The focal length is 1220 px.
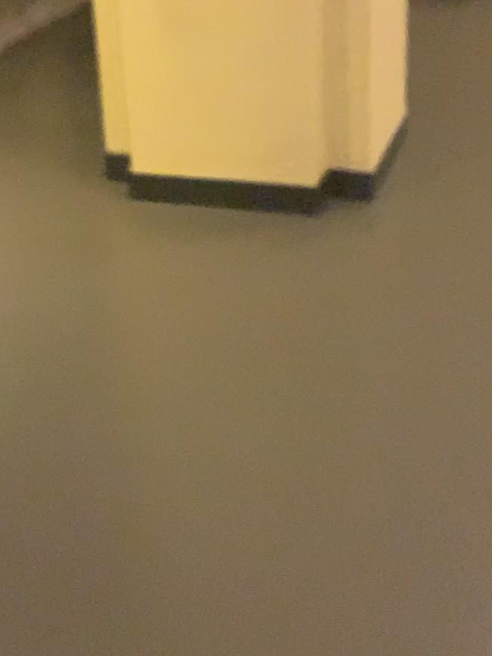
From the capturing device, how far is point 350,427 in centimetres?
251

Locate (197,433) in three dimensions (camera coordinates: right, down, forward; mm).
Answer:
(-99, 210, 2512)

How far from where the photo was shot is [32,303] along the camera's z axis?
3.02 meters

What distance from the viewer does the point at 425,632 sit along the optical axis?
2005 mm

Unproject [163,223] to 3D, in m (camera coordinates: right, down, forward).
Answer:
(-0.23, -0.29, 3.41)

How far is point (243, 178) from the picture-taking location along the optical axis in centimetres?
340

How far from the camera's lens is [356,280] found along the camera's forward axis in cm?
307

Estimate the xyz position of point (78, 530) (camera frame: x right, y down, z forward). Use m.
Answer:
(-0.30, 0.36, 2.25)

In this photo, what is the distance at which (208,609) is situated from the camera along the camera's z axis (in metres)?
2.06

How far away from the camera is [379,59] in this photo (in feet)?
11.0

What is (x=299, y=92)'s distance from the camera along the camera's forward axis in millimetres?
3229

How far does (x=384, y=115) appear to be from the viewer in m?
3.44
